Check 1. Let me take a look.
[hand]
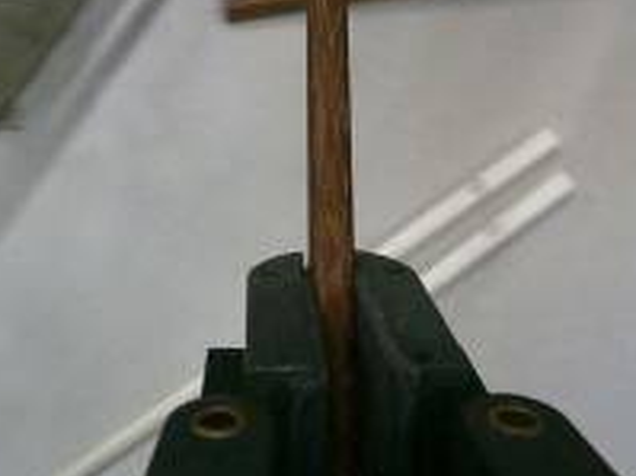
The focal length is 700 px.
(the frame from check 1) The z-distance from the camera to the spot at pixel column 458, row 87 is 23.8 centimetres.
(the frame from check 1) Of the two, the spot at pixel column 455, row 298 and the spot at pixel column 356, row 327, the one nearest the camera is the spot at pixel column 356, row 327.
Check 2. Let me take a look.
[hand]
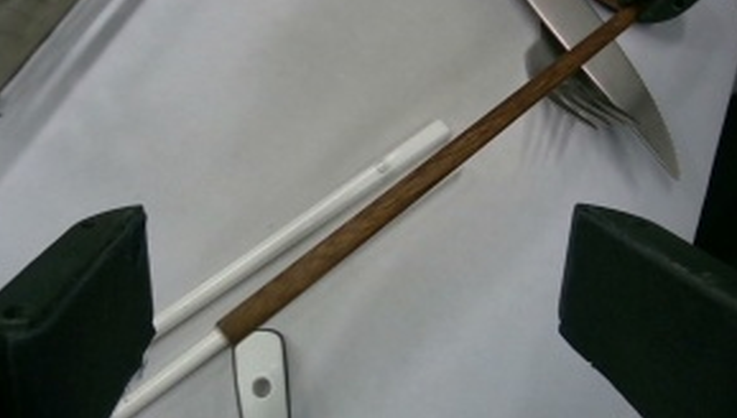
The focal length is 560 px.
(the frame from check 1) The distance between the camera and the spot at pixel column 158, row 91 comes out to 23.4 centimetres.
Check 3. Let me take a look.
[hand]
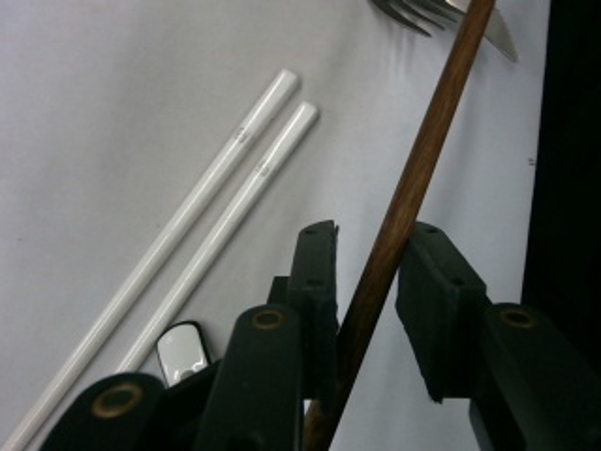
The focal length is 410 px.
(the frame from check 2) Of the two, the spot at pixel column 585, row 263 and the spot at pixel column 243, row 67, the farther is the spot at pixel column 243, row 67.
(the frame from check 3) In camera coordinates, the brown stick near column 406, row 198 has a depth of 9.5 centimetres.
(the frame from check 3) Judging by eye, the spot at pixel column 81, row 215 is 16.2 centimetres from the camera.
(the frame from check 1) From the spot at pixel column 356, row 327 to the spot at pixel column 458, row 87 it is 16.1 centimetres.
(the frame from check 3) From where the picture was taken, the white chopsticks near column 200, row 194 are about 16.0 centimetres away.
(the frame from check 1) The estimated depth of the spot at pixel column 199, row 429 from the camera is 7.0 centimetres.
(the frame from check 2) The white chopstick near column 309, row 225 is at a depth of 20.3 centimetres.
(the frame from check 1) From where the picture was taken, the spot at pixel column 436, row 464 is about 7.6 centimetres away.
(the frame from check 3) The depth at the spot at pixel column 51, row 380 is 15.4 centimetres.
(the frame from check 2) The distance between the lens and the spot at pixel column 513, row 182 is 22.1 centimetres.
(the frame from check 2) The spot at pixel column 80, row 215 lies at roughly 19.3 centimetres from the camera.
